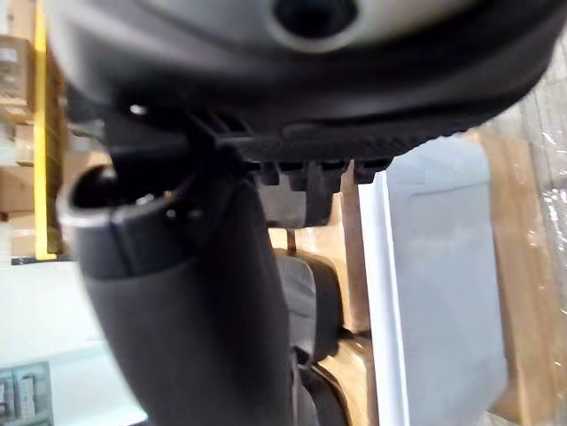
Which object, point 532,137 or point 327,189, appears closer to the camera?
point 327,189

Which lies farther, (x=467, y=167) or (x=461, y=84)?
(x=467, y=167)

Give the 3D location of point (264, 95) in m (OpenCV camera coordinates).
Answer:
(-0.004, -0.023, 0.050)

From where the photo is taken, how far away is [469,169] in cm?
43.9

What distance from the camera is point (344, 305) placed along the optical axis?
353 millimetres

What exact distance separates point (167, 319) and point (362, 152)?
0.204 ft

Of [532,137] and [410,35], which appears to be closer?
[410,35]

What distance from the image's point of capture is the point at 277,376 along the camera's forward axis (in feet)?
0.24

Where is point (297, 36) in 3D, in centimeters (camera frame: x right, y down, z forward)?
(0.1, -2.9, 4.3)

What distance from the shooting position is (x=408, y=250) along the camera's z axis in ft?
1.04

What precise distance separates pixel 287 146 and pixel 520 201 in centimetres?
67.8

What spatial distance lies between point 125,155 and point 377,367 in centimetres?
35.9

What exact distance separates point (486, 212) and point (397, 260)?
29.5 centimetres

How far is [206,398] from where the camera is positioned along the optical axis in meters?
0.06

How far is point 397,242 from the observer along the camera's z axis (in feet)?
0.98

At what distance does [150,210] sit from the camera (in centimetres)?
4.5

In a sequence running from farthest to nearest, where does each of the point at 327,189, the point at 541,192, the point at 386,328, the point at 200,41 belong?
the point at 541,192 > the point at 386,328 > the point at 327,189 > the point at 200,41

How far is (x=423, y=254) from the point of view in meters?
0.34

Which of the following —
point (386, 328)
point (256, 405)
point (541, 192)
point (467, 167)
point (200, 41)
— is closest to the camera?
point (200, 41)

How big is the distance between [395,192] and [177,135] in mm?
280

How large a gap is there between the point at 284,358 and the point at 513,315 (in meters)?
0.64

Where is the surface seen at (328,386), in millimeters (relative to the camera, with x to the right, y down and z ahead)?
(54, 230, 369)

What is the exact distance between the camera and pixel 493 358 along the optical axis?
1.581ft
